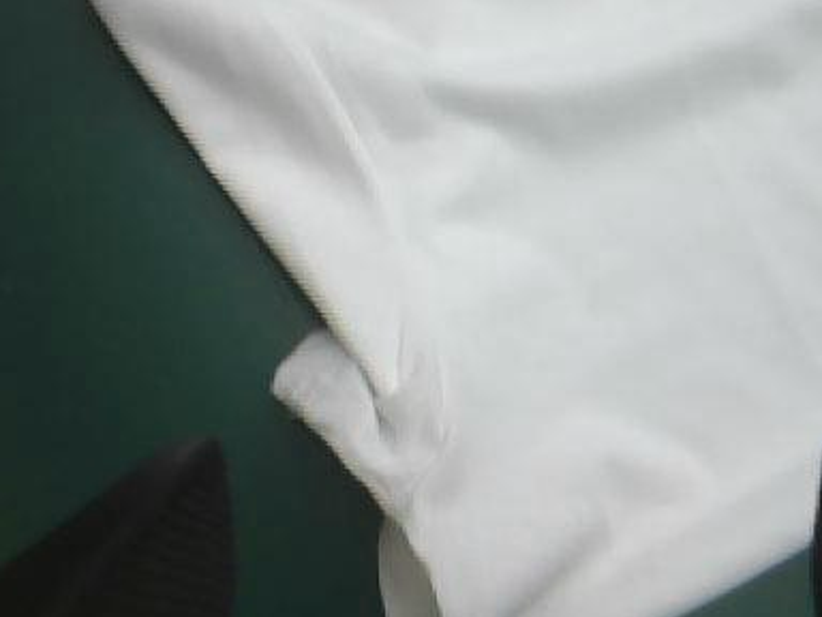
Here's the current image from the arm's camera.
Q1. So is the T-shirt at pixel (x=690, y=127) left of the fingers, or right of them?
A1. For the T-shirt at pixel (x=690, y=127), it's right.

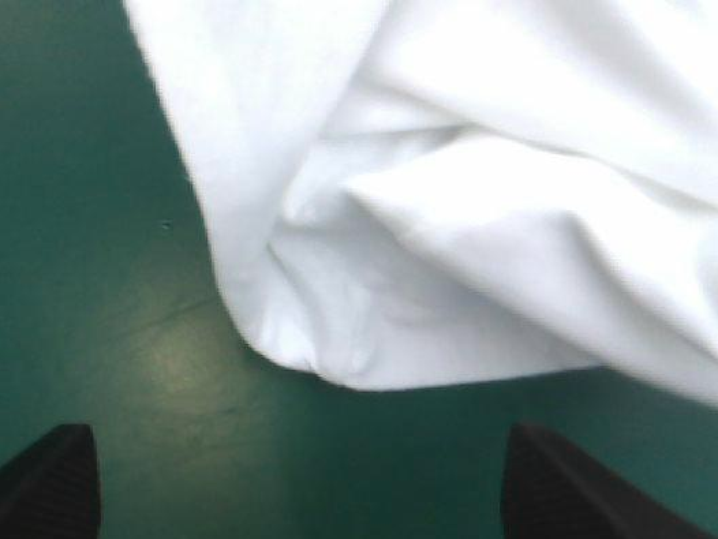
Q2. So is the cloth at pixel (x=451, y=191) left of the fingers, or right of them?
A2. For the cloth at pixel (x=451, y=191), it's right.

